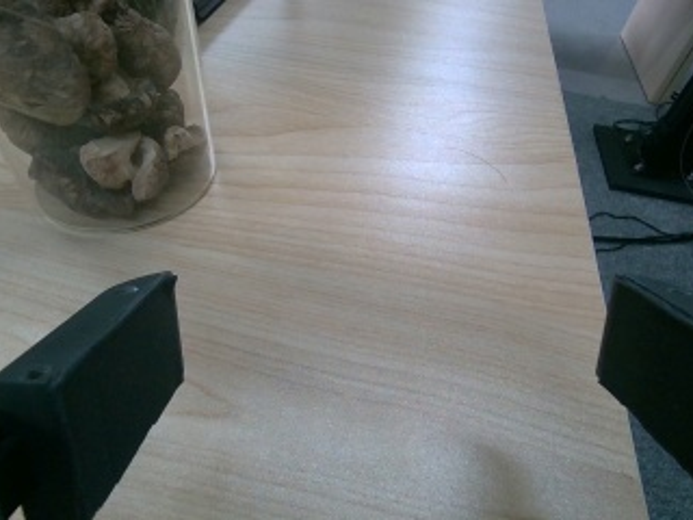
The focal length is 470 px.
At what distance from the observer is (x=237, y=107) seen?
20.6 centimetres

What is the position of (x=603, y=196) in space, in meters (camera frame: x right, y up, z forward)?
(0.695, 0.173, 1.264)

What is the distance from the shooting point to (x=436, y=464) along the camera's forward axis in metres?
0.113

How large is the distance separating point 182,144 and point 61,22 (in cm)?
4.6

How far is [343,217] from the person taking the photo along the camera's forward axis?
0.545 ft

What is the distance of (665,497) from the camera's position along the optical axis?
753 mm

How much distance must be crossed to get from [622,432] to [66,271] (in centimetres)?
16.3

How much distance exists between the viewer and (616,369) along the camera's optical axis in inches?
3.39

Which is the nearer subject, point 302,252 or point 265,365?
point 265,365

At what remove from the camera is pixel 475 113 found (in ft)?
0.711

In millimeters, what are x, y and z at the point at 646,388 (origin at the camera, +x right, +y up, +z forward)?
(51, -22, 79)

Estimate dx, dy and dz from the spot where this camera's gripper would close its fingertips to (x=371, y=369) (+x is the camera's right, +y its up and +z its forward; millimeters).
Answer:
(-3, -23, 16)

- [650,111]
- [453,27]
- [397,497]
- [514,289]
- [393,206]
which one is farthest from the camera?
[650,111]

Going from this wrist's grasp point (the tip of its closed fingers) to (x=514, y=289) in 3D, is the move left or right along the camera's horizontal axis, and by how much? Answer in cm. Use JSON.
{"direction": "right", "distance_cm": 4.4}

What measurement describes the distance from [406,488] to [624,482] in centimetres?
5.4

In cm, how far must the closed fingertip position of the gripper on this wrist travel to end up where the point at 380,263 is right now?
4.1

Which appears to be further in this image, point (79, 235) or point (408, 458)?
point (79, 235)

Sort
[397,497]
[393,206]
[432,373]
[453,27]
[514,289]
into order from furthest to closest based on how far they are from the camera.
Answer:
1. [453,27]
2. [393,206]
3. [514,289]
4. [432,373]
5. [397,497]

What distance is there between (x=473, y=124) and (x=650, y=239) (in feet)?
3.899

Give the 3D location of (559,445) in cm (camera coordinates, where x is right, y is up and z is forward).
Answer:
(5.4, -4.7, 11.8)

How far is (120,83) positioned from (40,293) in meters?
0.065

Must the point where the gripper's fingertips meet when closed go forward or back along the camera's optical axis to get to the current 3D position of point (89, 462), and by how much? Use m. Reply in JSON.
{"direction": "back", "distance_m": 0.050}

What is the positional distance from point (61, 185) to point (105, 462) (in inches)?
4.02

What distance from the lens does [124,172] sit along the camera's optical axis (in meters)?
0.139

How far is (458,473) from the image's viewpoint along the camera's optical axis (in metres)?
0.112

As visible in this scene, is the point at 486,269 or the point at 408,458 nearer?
the point at 408,458

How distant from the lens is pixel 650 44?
5.579 feet
